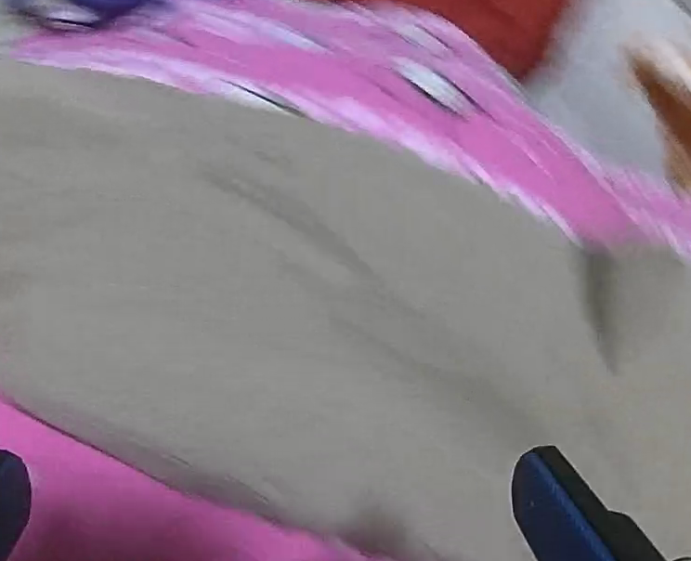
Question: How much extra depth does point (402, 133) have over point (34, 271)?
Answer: 4.3 inches.

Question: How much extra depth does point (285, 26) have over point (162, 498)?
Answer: 8.7 inches.

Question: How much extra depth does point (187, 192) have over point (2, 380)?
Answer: 2.6 inches.

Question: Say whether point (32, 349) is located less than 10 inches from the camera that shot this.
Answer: Yep.

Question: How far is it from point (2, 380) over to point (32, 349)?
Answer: 0.6 inches.

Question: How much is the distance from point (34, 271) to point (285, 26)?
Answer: 11.4 inches.

